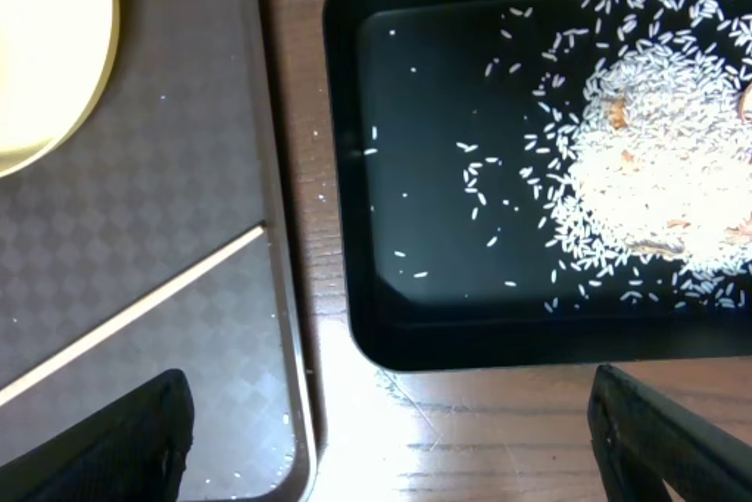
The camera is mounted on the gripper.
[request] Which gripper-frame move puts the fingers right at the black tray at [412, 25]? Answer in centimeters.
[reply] 1.5 right / 6.7 up / 19.5 forward
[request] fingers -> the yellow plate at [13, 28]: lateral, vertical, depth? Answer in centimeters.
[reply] 20.2 left / 6.6 up / 20.8 forward
